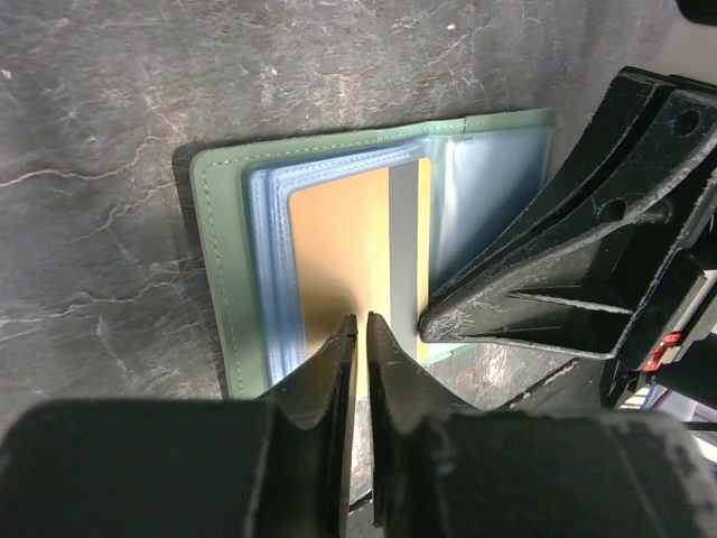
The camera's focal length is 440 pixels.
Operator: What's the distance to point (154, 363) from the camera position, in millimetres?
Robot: about 123 millimetres
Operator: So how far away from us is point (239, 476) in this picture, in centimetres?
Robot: about 3.0 centimetres
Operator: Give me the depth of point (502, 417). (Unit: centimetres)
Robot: about 3.3 centimetres
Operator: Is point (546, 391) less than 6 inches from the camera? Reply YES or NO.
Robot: NO
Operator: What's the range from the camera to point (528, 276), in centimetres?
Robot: about 16.4 centimetres
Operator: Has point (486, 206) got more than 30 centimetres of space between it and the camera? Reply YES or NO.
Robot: NO
